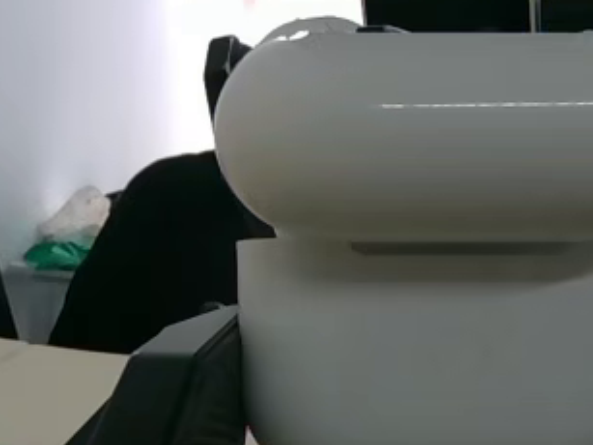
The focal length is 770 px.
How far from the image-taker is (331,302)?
0.282ft

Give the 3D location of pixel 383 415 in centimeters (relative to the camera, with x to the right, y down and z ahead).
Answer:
(1.0, 2.2, 8.5)

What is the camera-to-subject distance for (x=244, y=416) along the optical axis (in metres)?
0.093

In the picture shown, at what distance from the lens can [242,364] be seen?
0.300 feet

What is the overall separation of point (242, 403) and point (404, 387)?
0.020 metres

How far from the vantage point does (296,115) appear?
0.251ft

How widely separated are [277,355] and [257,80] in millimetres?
31

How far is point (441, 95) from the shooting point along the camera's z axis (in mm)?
75

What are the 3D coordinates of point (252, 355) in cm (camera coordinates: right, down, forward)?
(-0.5, 1.6, 9.0)

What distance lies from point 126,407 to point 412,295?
0.032 m

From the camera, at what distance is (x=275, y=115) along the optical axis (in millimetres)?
77

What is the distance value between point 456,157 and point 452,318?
0.065 feet

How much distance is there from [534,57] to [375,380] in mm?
39

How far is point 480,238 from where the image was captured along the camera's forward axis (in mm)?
80

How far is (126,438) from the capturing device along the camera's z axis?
0.068 meters

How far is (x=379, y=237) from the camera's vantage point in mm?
82

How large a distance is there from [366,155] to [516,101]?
0.051 feet

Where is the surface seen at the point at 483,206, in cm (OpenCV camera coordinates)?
(1.9, -0.2, 7.6)
